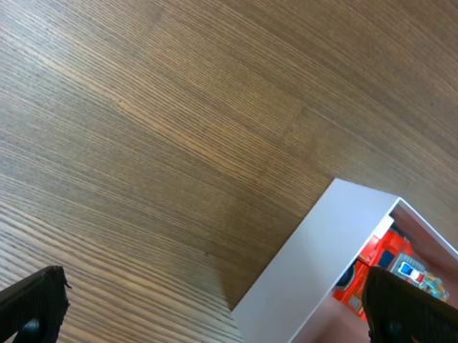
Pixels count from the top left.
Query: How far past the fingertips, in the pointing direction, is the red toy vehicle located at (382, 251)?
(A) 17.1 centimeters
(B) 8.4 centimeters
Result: A
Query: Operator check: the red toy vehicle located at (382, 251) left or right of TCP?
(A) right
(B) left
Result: A
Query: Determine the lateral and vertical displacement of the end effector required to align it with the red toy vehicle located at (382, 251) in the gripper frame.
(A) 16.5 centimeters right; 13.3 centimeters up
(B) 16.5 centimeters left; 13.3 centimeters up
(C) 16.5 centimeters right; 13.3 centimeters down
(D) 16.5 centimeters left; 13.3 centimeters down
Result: C
